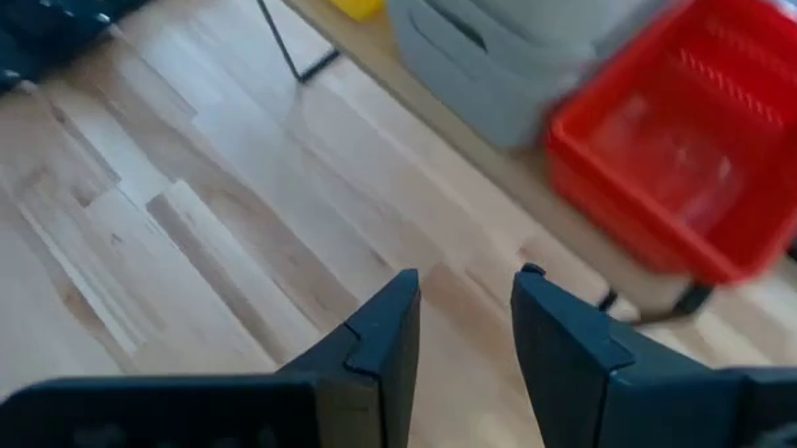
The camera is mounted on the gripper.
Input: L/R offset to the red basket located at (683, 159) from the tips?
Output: Right: 158 mm.
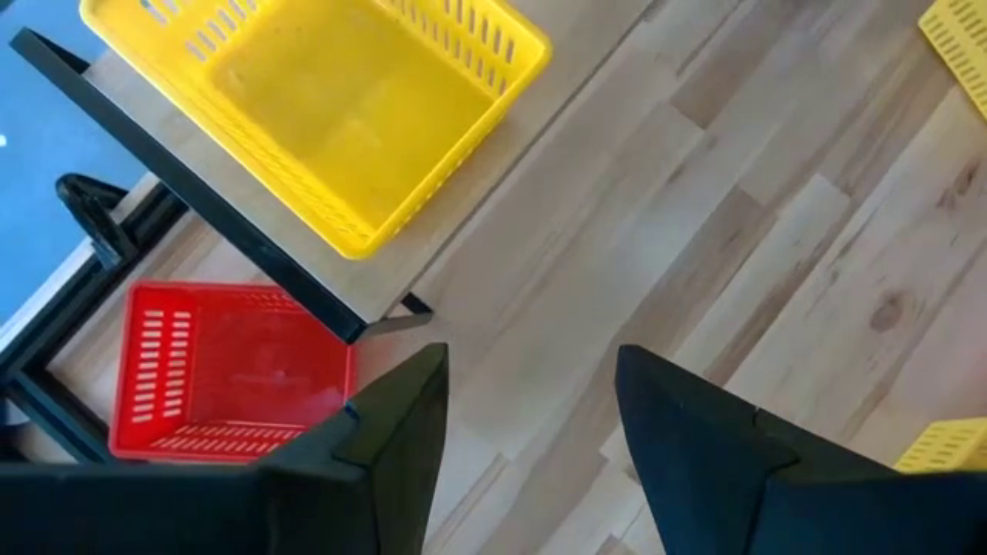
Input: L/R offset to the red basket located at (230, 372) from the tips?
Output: Left: 213 mm.
